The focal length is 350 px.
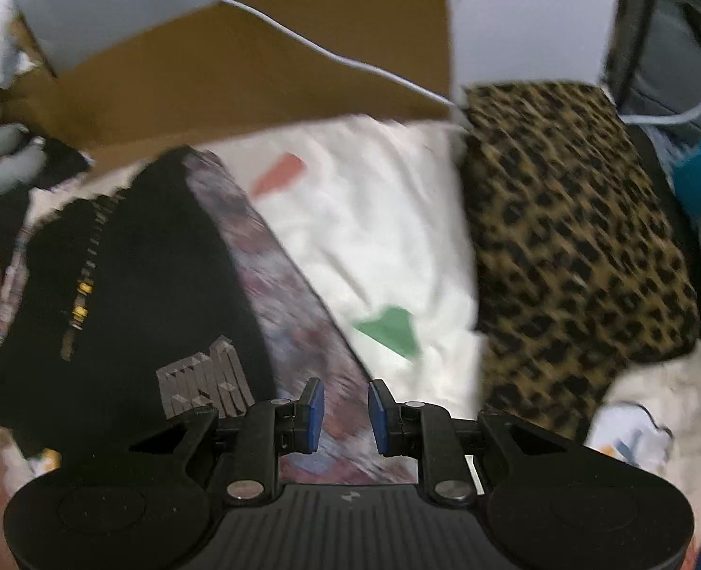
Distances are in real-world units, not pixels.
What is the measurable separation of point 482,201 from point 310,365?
19.2cm

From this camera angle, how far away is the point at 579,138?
0.873 ft

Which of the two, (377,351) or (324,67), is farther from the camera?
(324,67)

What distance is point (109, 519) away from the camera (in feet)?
0.125

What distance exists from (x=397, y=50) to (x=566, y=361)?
0.373 metres

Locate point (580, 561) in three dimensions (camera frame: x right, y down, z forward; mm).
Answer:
(33, 39, 31)

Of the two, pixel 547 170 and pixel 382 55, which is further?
pixel 382 55

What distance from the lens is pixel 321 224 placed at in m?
0.361

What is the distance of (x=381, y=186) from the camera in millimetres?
369

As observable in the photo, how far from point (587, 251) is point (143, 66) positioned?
666mm

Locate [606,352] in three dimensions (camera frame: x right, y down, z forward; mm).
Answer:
(197, 49, 217)

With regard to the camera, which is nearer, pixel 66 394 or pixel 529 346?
pixel 529 346

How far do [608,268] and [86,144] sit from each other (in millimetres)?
976

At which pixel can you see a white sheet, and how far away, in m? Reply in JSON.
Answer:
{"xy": [380, 228], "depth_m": 0.346}

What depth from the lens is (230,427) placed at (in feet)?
0.266

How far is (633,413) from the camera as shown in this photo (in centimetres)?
21.1

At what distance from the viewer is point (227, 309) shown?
1.038 feet

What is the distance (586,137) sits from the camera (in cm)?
26.8
